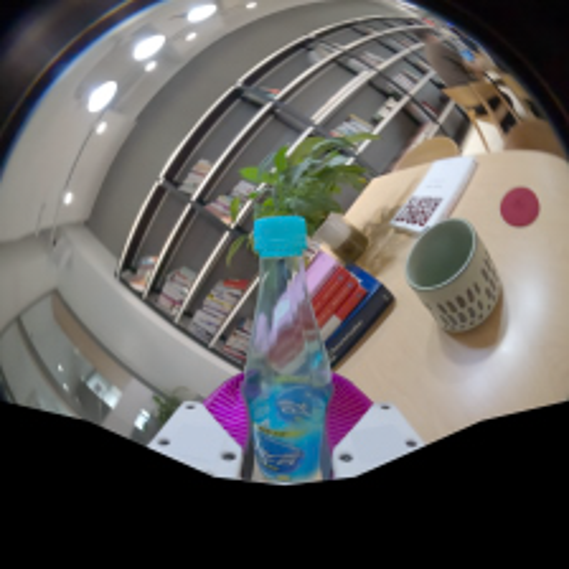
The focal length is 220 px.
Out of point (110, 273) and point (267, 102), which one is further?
point (110, 273)

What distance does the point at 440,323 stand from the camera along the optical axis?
0.20 m

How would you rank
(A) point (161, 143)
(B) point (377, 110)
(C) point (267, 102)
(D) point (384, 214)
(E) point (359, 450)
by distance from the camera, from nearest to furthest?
1. (E) point (359, 450)
2. (D) point (384, 214)
3. (C) point (267, 102)
4. (B) point (377, 110)
5. (A) point (161, 143)

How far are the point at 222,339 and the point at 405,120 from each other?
3.13 m

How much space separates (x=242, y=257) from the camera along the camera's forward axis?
2039mm

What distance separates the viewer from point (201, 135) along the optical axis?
5.245 ft

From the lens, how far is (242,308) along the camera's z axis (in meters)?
2.21

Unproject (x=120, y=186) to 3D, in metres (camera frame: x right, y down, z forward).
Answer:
(-1.864, -1.098, 1.787)

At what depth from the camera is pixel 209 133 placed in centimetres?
165.6

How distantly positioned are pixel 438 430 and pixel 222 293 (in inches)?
77.29

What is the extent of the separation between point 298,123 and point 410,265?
1991 millimetres

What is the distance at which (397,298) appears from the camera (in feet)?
1.09

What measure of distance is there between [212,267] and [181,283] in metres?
0.33

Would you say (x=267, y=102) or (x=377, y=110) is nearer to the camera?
(x=267, y=102)

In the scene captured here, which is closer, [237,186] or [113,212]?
[237,186]

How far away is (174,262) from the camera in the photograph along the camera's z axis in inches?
80.24

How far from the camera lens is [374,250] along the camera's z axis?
50.7cm

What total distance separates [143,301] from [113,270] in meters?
0.55

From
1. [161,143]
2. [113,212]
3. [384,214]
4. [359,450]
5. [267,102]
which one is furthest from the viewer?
[113,212]

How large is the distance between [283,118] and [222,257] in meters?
1.44

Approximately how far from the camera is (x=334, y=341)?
351 millimetres

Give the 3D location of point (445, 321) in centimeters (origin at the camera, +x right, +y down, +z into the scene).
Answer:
(16.4, 3.8, 18.0)

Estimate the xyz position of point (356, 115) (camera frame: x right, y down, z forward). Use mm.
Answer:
(688, -1622, 1587)
